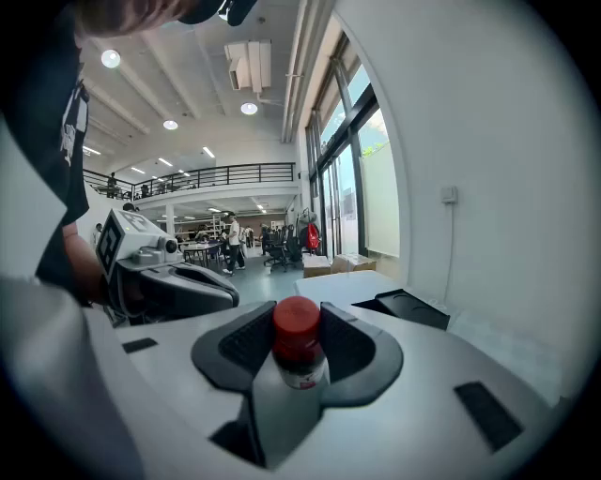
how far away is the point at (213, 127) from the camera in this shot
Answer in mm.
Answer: 4408 millimetres
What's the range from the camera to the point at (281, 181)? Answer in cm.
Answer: 517.5 centimetres
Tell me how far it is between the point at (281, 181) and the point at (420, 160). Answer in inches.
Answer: 197.0 inches
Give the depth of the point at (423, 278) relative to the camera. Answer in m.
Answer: 0.731 metres
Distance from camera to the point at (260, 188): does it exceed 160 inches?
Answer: yep
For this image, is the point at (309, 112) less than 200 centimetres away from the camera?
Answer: nope
